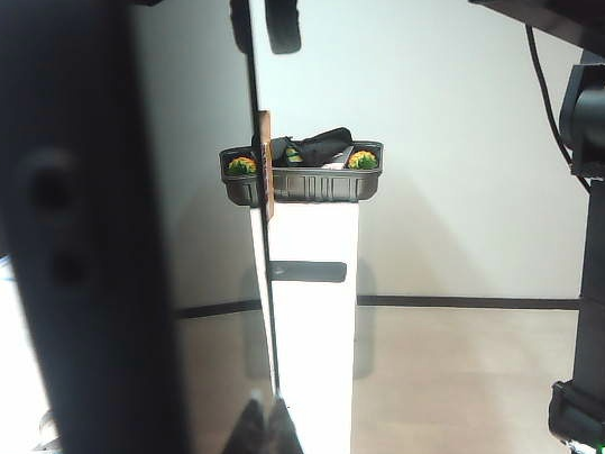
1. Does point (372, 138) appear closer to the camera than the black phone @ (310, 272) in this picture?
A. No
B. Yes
A.
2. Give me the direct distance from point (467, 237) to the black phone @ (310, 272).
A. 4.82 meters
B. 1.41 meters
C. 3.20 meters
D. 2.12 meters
B.
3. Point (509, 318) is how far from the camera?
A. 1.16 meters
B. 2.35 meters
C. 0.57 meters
B.
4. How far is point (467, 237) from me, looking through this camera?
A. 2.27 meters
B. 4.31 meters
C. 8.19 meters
A.
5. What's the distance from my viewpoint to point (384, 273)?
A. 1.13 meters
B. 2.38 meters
B.
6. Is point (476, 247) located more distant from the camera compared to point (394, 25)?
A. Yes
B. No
A.
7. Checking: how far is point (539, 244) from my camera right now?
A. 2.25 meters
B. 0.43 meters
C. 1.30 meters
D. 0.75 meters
A.
